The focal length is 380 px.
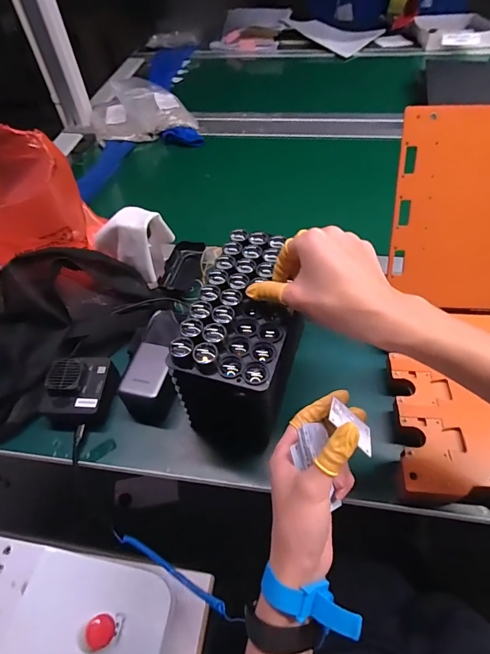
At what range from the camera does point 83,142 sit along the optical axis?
0.947 meters

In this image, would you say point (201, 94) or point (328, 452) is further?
point (201, 94)

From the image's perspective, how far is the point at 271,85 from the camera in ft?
4.112

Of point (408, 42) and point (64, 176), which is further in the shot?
point (408, 42)

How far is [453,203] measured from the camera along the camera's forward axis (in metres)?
0.464

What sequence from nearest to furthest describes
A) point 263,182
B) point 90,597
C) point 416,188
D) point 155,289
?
1. point 90,597
2. point 416,188
3. point 155,289
4. point 263,182

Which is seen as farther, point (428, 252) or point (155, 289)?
point (155, 289)

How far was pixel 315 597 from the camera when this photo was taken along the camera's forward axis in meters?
0.284

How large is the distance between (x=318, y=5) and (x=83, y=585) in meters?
2.540

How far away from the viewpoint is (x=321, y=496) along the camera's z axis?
291mm

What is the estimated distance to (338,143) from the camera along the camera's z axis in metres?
0.966

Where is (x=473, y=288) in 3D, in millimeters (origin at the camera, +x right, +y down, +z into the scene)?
(287, -48, 482)

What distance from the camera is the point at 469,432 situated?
405 millimetres

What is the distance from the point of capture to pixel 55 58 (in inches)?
33.27

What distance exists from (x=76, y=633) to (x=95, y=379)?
26.6 centimetres

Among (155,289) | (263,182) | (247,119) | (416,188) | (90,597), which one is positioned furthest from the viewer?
(263,182)

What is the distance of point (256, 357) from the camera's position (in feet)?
1.177

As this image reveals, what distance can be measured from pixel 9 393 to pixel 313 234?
0.404 m

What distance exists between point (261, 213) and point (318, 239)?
85.2 cm

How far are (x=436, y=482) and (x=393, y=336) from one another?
18.1 centimetres

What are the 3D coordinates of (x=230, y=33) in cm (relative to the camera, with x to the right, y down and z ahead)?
(-4.5, -88.8, 117.9)

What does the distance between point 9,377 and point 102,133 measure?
2.204 ft

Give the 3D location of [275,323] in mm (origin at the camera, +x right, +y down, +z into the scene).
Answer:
(29, -3, 373)
